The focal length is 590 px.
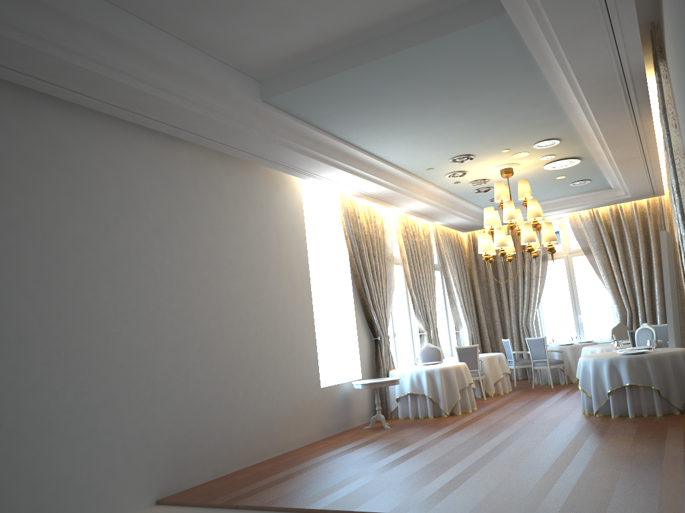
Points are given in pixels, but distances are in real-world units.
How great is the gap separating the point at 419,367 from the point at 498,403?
173 centimetres

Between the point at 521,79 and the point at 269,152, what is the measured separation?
3.33 metres

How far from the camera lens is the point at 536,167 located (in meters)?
11.2

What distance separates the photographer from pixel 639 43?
5901 mm

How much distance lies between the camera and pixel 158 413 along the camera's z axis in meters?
6.44

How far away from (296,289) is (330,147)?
7.29ft

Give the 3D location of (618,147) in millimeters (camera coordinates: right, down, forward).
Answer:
(4426, -1754, 9516)

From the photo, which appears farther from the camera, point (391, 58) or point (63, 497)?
point (391, 58)

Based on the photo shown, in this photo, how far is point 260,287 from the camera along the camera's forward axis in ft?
27.5

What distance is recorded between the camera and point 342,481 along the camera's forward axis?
20.4ft

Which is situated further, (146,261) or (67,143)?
(146,261)

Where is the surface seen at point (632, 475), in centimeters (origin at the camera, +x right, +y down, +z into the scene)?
(259, 195, 529)

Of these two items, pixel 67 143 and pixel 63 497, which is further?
pixel 67 143

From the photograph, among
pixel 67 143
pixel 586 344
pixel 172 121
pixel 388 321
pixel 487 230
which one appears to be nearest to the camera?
pixel 67 143

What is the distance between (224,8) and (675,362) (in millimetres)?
7396

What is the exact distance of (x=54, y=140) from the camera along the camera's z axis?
5873 mm

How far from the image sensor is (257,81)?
22.8ft

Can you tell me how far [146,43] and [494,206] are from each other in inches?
419

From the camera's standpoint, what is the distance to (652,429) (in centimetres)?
723

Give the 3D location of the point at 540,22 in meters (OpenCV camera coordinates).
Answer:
(1.80, -2.13, 5.39)

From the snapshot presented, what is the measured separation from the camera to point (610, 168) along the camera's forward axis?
38.2 ft

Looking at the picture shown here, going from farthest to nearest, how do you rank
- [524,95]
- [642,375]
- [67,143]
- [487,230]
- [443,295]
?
[487,230]
[443,295]
[642,375]
[524,95]
[67,143]

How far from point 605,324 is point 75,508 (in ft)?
63.0
